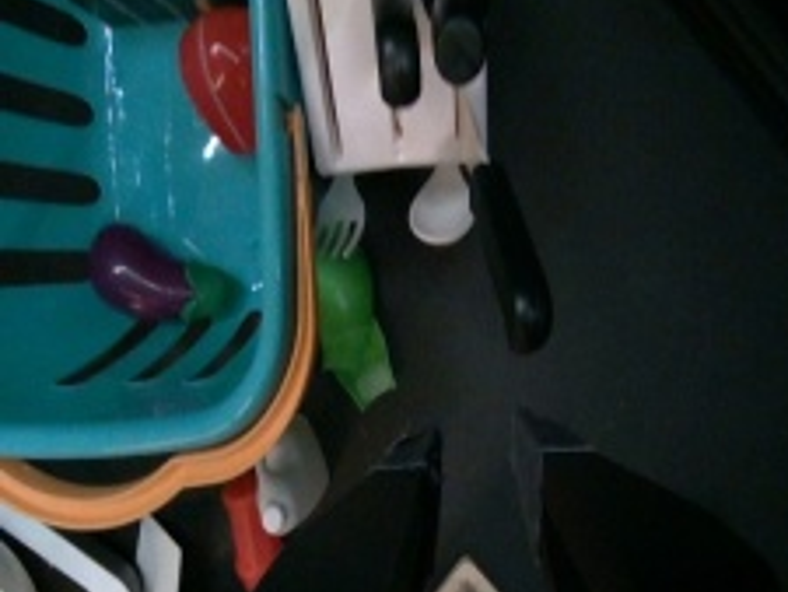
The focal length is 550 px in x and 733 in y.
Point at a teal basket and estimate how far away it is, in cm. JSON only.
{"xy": [99, 120], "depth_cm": 30.3}
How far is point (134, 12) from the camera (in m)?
0.281
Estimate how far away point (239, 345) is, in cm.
28.0
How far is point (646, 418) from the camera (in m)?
0.326
